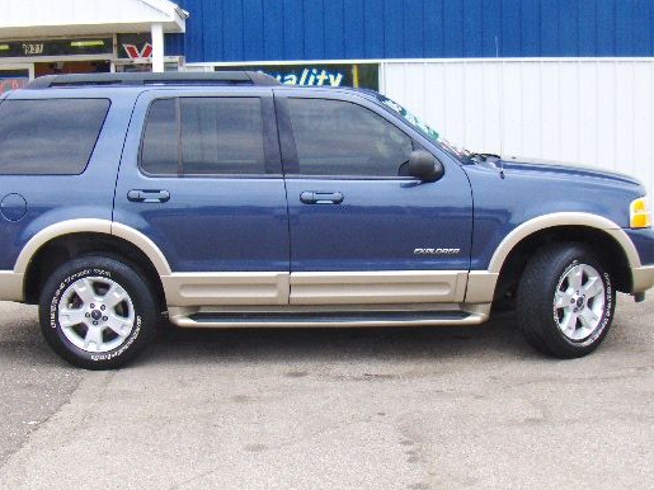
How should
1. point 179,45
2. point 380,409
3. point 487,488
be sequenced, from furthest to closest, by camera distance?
point 179,45
point 380,409
point 487,488

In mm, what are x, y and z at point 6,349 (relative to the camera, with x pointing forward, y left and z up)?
(8087, 2361, -773)

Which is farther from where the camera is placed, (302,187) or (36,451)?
(302,187)

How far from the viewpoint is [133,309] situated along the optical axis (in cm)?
728

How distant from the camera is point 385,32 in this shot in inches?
502

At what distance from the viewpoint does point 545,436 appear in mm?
5831

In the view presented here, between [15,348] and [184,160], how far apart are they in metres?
2.05

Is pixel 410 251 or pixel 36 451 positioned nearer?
pixel 36 451

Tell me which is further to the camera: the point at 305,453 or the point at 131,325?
the point at 131,325

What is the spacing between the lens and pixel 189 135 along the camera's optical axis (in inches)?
291

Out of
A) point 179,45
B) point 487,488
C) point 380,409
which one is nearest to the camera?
point 487,488

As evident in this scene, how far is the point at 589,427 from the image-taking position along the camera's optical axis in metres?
5.97

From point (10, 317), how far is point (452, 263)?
160 inches

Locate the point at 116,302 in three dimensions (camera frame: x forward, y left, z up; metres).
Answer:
(7.29, 1.40, -0.38)

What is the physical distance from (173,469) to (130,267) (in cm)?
225

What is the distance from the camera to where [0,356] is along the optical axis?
25.9ft

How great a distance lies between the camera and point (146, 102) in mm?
7484

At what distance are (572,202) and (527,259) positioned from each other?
21.1 inches

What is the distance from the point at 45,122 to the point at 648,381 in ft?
14.1

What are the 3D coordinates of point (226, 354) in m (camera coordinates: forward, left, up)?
(7.85, 0.71, -0.78)

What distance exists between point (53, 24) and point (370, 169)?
548 centimetres

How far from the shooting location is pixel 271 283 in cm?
729

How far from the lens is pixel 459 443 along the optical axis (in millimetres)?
5725
